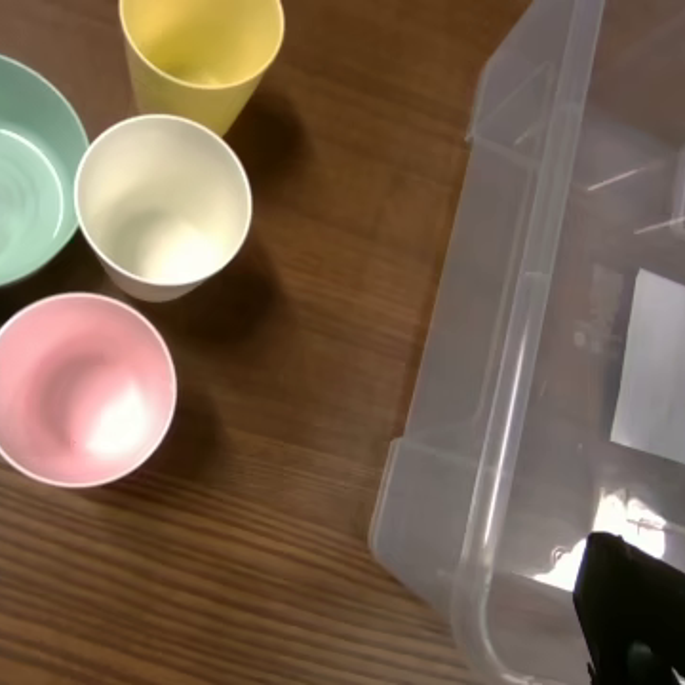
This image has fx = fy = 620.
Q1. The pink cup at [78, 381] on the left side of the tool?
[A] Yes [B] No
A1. [A] Yes

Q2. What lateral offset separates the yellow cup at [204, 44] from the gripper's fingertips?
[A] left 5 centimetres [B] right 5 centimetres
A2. [A] left 5 centimetres

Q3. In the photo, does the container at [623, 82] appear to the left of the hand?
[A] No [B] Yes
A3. [A] No

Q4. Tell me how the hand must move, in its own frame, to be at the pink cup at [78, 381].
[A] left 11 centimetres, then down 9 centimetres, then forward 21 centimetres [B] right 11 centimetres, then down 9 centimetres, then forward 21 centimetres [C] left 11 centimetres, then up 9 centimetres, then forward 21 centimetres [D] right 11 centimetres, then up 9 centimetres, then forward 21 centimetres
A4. [A] left 11 centimetres, then down 9 centimetres, then forward 21 centimetres

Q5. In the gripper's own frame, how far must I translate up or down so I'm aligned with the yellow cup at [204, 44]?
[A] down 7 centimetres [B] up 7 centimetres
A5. [B] up 7 centimetres

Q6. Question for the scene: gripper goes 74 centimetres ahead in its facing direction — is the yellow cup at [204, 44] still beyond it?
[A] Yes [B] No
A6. [B] No

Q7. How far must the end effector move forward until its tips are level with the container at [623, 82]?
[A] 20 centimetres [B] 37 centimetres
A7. [B] 37 centimetres

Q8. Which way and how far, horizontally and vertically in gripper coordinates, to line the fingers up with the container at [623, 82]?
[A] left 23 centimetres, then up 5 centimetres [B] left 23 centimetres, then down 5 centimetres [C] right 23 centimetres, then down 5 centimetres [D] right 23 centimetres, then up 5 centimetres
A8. [D] right 23 centimetres, then up 5 centimetres

